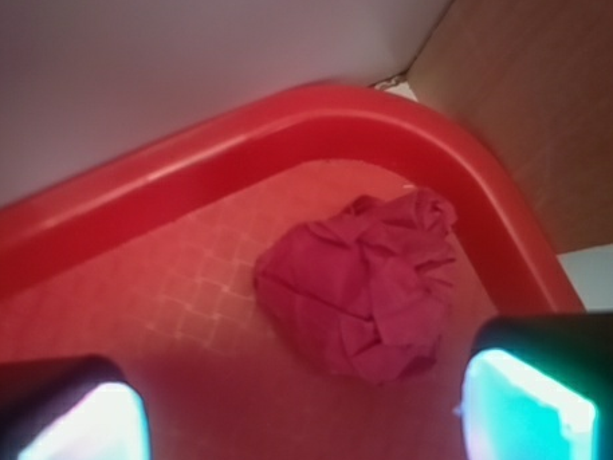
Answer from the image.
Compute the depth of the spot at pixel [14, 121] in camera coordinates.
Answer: 8.5 centimeters.
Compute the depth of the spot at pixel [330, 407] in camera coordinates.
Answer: 12.3 centimeters.
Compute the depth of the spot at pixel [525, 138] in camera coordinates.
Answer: 11.5 centimeters.
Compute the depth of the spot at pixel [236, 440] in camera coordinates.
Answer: 11.9 centimeters.
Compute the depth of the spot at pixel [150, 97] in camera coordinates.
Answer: 9.9 centimeters.
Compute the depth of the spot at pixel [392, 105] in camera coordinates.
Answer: 12.7 centimeters.
